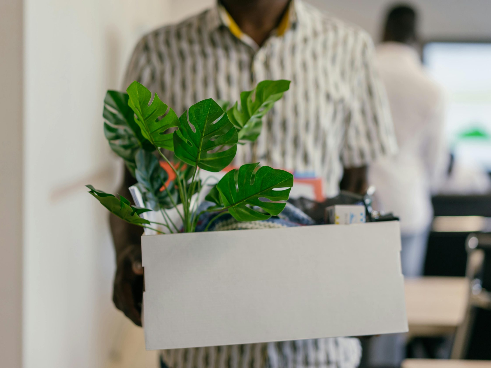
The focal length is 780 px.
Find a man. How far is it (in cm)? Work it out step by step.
Position in the image: (412, 137)
Opposite edges: (400, 5), (416, 275)
Size in pixels = √((416 - 400)² + (275 - 5)²) = 270 px
Physical size ≈ 113.4 cm
Distance = focal length × physical size / size in pixels = 780 × 113.4 / 270 = 327.6 cm
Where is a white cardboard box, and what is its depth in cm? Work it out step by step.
Position in the image: (272, 284)
Opposite edges: (144, 293), (403, 277)
Size in pixels = √((403 - 144)² + (293 - 277)²) = 259 px
Physical size ≈ 39.8 cm
Distance = focal length × physical size / size in pixels = 780 × 39.8 / 259 = 119.9 cm
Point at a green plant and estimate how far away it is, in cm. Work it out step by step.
Position in the image: (191, 155)
Opposite edges: (109, 144), (291, 174)
Size in pixels = √((291 - 109)² + (174 - 144)²) = 184 px
Physical size ≈ 28.3 cm
Distance = focal length × physical size / size in pixels = 780 × 28.3 / 184 = 120.0 cm
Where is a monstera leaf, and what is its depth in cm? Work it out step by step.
Position in the image: (122, 128)
Opposite edges: (109, 90), (133, 173)
Size in pixels = √((133 - 109)² + (173 - 90)²) = 86 px
Physical size ≈ 14.6 cm
Distance = focal length × physical size / size in pixels = 780 × 14.6 / 86 = 132.4 cm
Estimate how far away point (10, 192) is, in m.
1.757
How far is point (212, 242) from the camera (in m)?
1.184
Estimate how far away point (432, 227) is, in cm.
329.0
